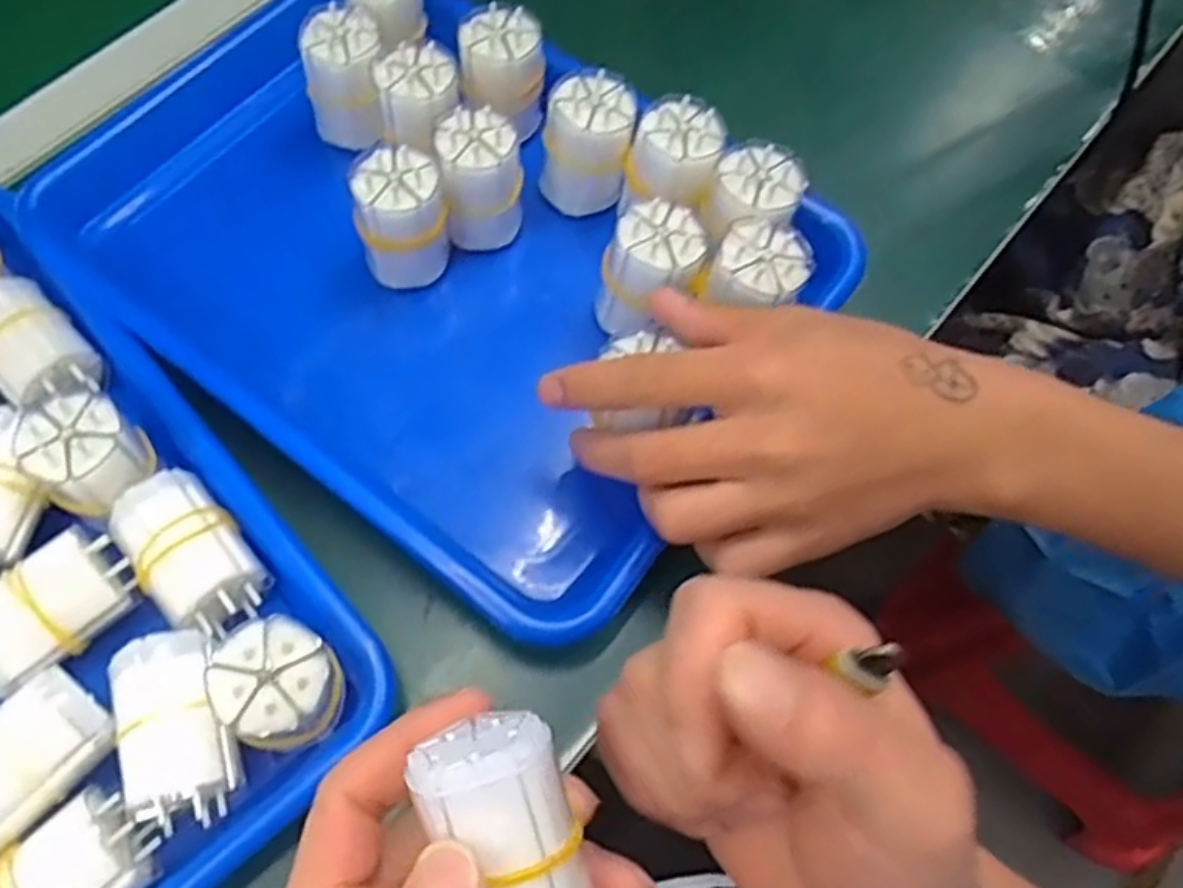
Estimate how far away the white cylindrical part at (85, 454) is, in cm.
33.8
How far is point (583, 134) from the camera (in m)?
0.401
